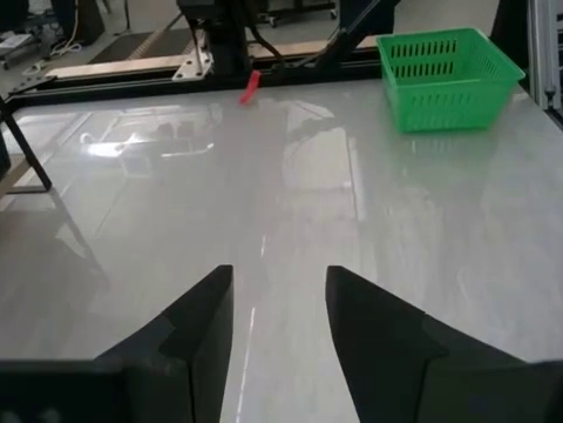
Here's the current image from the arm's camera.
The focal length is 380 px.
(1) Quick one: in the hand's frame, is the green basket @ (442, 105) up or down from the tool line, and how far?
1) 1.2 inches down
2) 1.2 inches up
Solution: 2
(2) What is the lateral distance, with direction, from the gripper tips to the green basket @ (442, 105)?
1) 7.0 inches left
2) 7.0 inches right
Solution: 2
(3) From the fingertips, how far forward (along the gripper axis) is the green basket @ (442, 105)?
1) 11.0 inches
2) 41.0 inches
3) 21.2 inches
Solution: 1
